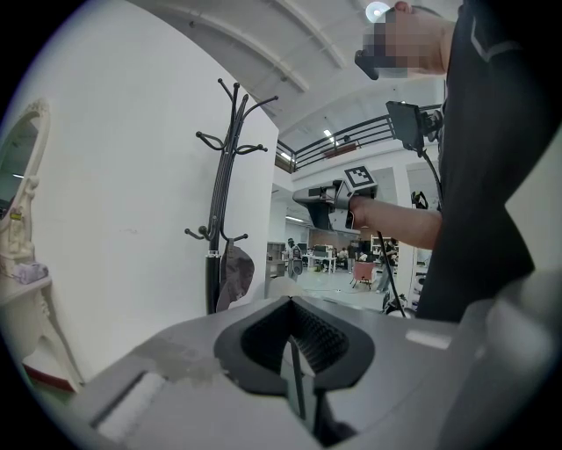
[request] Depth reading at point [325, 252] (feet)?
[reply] 18.1 feet
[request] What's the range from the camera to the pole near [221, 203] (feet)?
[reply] 1.4 feet
